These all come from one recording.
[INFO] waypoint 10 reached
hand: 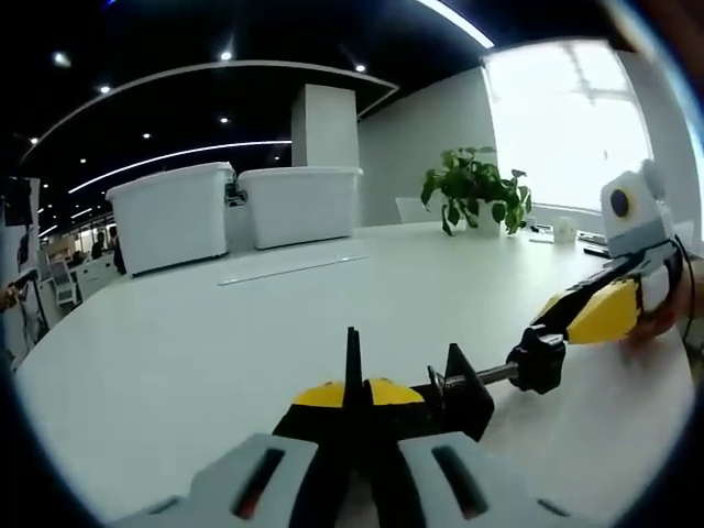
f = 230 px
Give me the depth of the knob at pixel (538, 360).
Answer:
8.1 cm
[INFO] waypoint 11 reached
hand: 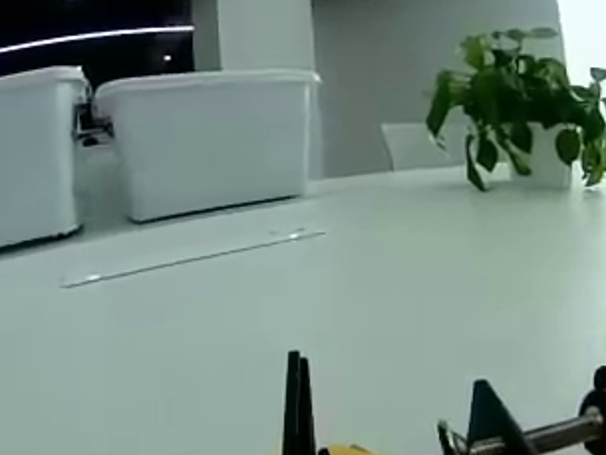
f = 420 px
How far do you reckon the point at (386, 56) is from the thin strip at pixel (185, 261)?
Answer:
366.8 cm
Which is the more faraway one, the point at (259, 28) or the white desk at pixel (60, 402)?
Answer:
The point at (259, 28)
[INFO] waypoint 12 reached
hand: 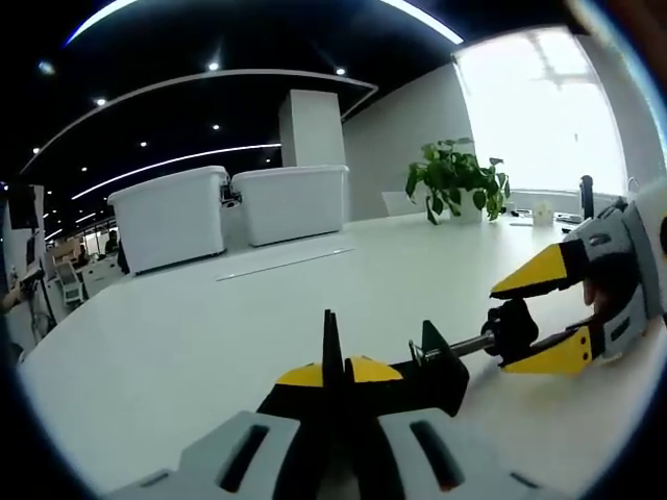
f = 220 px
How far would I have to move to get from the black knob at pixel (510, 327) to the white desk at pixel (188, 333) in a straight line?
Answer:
26.7 cm
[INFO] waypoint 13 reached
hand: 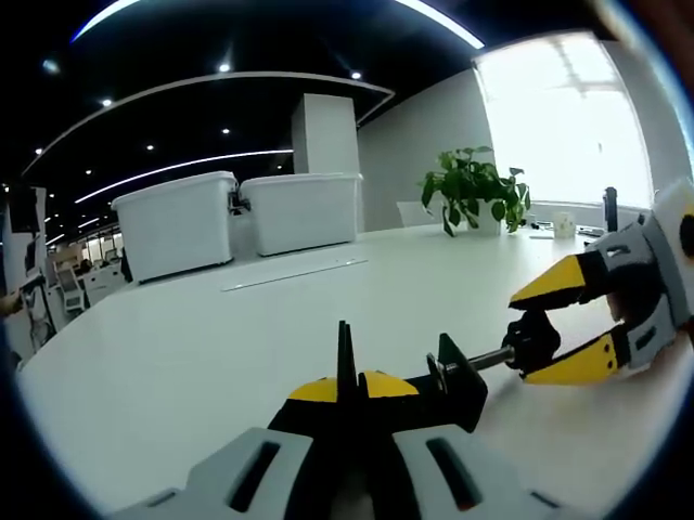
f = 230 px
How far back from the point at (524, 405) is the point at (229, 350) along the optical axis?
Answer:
9.2 cm
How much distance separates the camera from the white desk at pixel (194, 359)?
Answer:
15.5 cm
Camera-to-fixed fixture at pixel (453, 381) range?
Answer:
8.3 cm
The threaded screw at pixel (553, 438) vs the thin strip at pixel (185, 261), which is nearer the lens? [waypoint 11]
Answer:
The threaded screw
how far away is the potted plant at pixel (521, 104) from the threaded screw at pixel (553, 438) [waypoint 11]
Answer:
72.3 cm
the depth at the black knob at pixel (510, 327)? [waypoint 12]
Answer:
8.4 cm
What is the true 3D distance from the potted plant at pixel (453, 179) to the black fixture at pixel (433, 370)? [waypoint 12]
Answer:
73.7 cm
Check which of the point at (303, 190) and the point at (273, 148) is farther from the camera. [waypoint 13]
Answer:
The point at (273, 148)
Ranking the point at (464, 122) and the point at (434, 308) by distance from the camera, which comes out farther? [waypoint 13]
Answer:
The point at (464, 122)
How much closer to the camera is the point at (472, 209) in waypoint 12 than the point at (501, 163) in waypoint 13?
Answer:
128.4 cm
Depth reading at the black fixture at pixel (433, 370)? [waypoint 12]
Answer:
8.5 cm
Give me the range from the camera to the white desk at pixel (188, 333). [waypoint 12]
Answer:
17.8 cm
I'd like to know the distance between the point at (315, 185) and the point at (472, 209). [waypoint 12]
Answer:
57.2 cm
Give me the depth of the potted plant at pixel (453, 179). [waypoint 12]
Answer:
65.5 cm
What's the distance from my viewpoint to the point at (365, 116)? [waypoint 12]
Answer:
366.0 cm
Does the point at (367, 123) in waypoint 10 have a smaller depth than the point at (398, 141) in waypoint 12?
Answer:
No
